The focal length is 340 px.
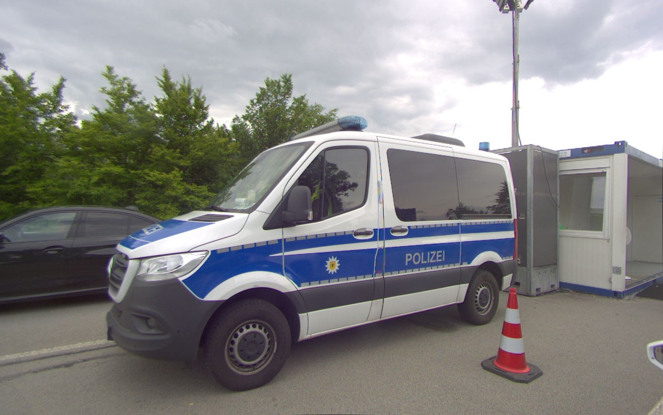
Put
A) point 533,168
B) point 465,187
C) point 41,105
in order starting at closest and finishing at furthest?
point 465,187 → point 533,168 → point 41,105

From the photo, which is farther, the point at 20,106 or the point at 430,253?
the point at 20,106

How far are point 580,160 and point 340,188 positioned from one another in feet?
19.0

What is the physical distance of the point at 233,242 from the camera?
272 cm

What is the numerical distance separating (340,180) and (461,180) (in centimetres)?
172

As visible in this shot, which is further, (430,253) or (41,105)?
(41,105)

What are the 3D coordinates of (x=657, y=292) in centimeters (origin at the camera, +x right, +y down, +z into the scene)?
(512, 124, 538)

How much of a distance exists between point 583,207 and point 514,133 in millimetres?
6732

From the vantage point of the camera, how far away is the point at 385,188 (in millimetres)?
3657

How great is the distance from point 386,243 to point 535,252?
4.55m

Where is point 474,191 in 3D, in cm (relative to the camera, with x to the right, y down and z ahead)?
(184, -23, 445)

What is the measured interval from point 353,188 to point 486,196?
2196mm

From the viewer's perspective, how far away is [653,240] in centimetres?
1033

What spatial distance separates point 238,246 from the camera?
2765 mm

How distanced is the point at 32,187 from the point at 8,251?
30.9 ft

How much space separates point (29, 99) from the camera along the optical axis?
13818 mm

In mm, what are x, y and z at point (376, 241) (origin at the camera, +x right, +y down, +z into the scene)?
(441, 314, 3528)

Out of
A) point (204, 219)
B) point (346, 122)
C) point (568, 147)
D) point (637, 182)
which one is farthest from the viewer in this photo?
point (637, 182)

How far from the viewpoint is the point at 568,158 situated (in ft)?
22.7

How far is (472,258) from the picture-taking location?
4385 mm

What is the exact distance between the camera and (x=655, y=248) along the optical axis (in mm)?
10277

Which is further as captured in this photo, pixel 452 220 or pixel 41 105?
pixel 41 105

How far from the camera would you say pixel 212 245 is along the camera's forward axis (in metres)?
2.66
